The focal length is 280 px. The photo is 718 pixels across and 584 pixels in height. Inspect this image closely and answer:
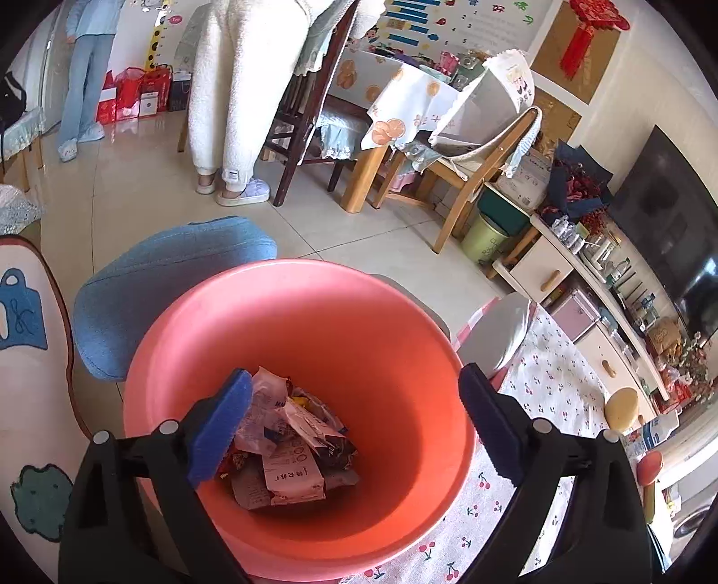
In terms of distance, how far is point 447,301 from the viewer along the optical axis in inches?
45.37

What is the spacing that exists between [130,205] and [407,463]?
1.304 m

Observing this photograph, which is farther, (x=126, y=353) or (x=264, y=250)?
(x=264, y=250)

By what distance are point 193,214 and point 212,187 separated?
0.634 ft

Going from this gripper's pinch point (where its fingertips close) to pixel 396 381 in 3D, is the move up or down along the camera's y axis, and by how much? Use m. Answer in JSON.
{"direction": "down", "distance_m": 0.045}

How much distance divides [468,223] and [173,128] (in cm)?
221.6

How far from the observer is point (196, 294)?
156mm

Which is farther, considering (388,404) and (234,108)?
(234,108)

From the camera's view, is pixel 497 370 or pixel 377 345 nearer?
pixel 377 345

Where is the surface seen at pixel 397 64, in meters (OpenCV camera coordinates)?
(0.174, -0.924, 0.815)

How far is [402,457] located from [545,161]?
161.8 cm

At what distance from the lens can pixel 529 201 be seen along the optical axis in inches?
47.64

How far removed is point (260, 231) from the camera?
1.019ft

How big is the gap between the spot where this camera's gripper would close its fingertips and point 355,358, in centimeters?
13.1

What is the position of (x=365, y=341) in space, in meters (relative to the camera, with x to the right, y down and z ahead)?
(0.010, 0.043, 0.249)

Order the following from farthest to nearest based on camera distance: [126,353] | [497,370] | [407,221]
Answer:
1. [407,221]
2. [497,370]
3. [126,353]

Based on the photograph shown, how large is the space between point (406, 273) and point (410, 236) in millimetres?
312

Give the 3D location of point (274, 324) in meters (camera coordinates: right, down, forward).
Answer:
(-0.070, 0.027, 0.234)

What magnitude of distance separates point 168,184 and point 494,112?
152.5cm

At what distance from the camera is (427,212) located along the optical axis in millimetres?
1710

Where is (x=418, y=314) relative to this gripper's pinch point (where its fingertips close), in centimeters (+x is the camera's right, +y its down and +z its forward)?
(5.3, -1.8, 9.0)

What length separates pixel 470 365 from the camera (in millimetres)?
104

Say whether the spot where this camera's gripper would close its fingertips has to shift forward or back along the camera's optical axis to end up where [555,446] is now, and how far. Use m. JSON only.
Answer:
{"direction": "back", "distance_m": 0.077}

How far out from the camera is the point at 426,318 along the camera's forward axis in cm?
21.8

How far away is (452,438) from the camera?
0.562 feet

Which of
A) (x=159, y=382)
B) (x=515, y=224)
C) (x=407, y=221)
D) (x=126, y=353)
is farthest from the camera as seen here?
(x=407, y=221)

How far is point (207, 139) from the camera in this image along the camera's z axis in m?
0.822
